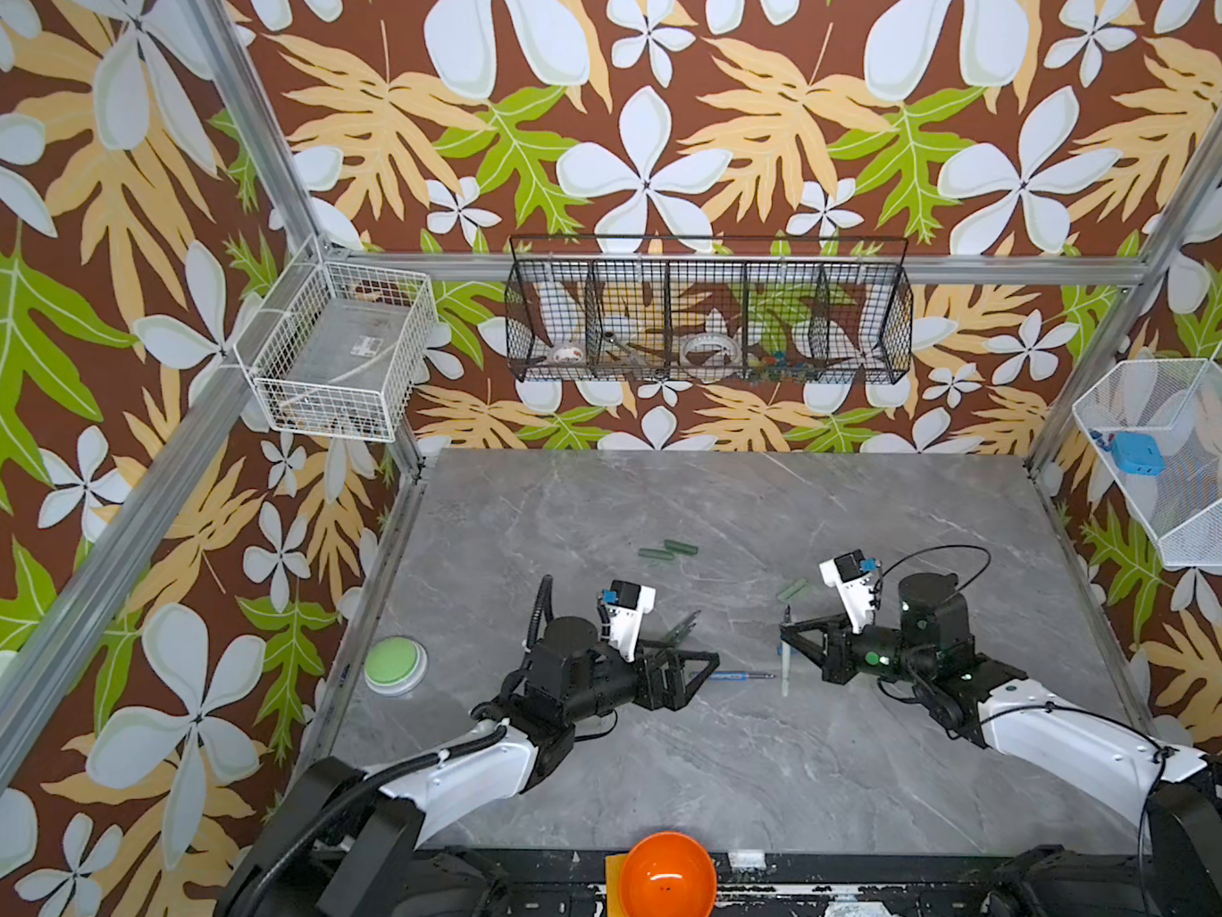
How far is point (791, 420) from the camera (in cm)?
119.4
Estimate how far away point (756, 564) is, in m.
1.089
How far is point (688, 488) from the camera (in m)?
1.195
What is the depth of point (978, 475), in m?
1.219
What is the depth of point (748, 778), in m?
0.868
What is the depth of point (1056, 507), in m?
1.225
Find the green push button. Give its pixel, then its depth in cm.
(394, 665), 95.7 cm
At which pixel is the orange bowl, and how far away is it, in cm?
(669, 886), 77.8 cm
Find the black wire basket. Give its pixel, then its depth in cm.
(596, 313), 98.5 cm
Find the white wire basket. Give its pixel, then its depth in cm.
(338, 349), 87.1 cm
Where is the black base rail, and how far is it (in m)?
(918, 904), 0.767 m
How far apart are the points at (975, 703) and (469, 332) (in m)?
0.905
